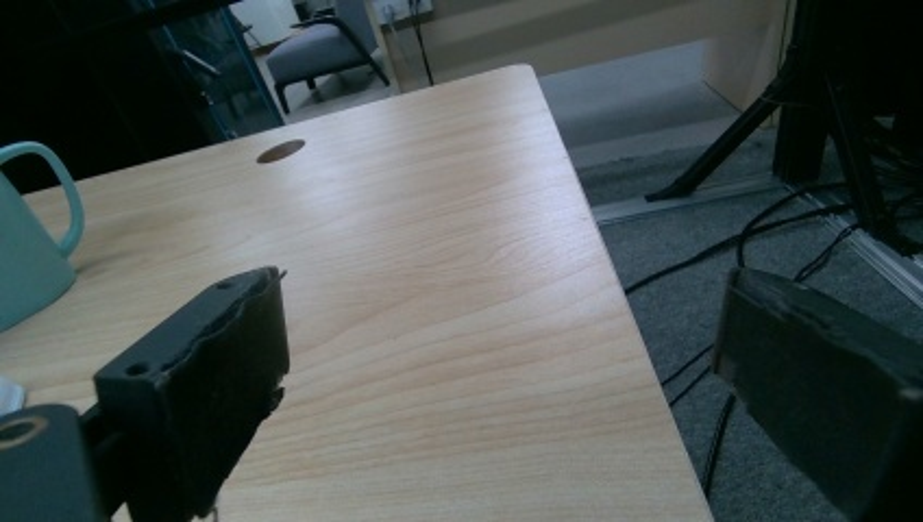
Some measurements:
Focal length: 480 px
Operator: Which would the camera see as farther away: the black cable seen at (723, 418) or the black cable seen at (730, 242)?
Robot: The black cable seen at (730, 242)
